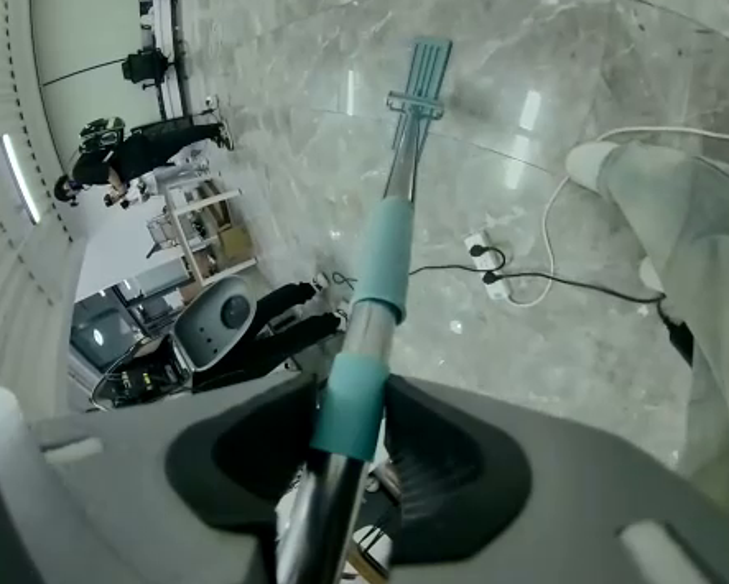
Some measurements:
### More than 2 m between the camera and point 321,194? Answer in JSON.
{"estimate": false}

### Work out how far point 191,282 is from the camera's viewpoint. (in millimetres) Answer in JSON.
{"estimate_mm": 5446}

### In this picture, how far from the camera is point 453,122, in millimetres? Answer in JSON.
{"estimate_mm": 525}

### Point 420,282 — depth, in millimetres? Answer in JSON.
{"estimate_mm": 913}

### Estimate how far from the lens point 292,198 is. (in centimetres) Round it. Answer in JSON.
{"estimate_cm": 139}

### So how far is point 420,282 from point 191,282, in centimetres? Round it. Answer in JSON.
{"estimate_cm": 640}

